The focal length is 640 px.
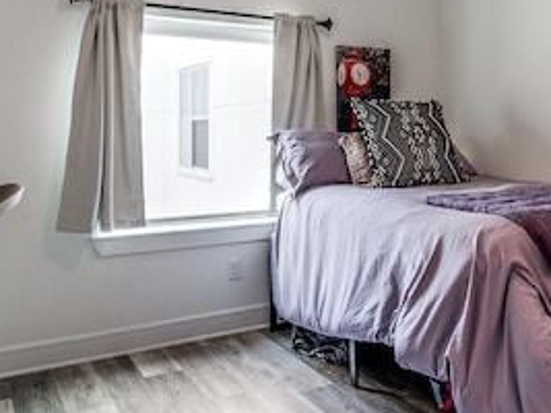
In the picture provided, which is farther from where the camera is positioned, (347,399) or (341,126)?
(341,126)

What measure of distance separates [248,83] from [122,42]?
784mm

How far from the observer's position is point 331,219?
9.70 ft

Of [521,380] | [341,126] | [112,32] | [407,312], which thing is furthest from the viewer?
[341,126]

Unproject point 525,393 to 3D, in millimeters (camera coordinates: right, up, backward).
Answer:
(763, -571, -1896)

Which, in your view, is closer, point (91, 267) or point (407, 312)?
point (407, 312)

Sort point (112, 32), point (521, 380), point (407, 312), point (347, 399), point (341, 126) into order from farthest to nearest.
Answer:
point (341, 126) > point (112, 32) > point (347, 399) > point (407, 312) > point (521, 380)

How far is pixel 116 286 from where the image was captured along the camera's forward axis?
3.50 meters

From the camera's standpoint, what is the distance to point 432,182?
3.28 meters

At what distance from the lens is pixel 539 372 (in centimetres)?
185

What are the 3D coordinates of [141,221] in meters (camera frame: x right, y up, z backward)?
(-0.66, -0.07, -3.47)

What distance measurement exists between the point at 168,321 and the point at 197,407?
0.87 metres

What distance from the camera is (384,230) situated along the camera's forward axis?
8.32 feet

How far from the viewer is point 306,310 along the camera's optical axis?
314 cm

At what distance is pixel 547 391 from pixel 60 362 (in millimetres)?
2410

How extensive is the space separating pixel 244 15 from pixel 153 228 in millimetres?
1272

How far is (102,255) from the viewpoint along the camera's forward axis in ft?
11.3

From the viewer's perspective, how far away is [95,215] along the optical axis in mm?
3336

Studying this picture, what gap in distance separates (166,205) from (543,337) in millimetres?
2326

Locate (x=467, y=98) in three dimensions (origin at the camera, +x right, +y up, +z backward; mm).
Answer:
(1267, 714, -4020)

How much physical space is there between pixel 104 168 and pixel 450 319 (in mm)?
1961

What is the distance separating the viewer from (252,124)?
151 inches

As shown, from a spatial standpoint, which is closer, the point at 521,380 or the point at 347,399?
the point at 521,380
